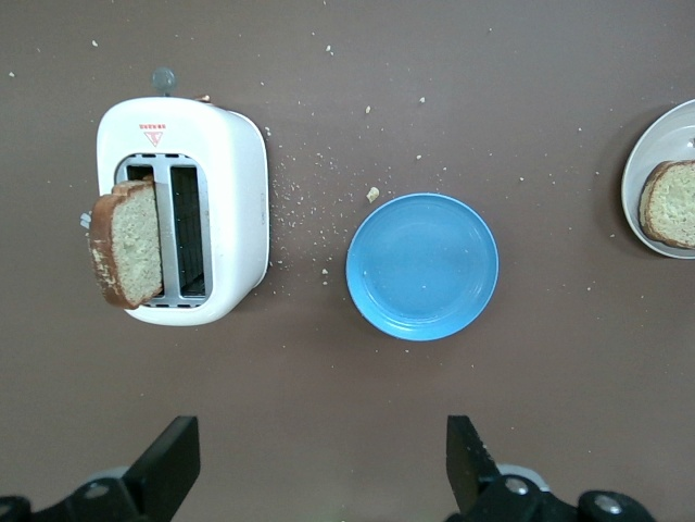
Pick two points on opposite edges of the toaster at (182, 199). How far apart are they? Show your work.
True span ~ 21.5 cm
Edges: (181, 98), (185, 325)
Span in the image = sqrt((185 - 181)**2 + (325 - 98)**2) = 227 px
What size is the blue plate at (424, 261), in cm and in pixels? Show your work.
True span ~ 19.6 cm
Edges: (346, 266), (497, 266)
Span in the image = 497 - 346 = 151 px
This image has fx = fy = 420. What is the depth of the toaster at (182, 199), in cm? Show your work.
Distance from the camera = focal length * true span / span in the image = 420 * 21.5 / 227 = 39.8 cm
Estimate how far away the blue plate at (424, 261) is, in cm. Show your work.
Distance from the camera = focal length * true span / span in the image = 420 * 19.6 / 151 = 54.5 cm
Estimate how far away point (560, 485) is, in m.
0.646
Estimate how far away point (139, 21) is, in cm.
50.5
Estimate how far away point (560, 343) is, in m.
0.592
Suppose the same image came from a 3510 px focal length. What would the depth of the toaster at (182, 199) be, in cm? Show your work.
Distance from the camera = focal length * true span / span in the image = 3510 * 21.5 / 227 = 332.4 cm
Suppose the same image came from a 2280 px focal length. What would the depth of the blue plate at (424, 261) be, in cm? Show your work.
Distance from the camera = focal length * true span / span in the image = 2280 * 19.6 / 151 = 295.9 cm
